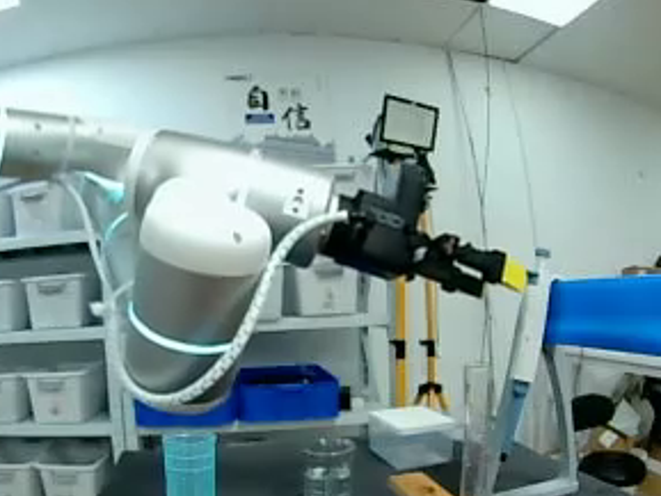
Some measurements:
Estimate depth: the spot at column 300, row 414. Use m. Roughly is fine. about 1.9 metres
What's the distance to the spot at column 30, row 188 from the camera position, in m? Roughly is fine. about 1.8 metres
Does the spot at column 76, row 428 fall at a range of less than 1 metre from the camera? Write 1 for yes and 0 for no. 0
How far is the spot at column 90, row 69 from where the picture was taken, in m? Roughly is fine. about 2.5 metres
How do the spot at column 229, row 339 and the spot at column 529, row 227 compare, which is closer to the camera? the spot at column 229, row 339
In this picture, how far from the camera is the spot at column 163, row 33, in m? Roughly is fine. about 2.5 metres
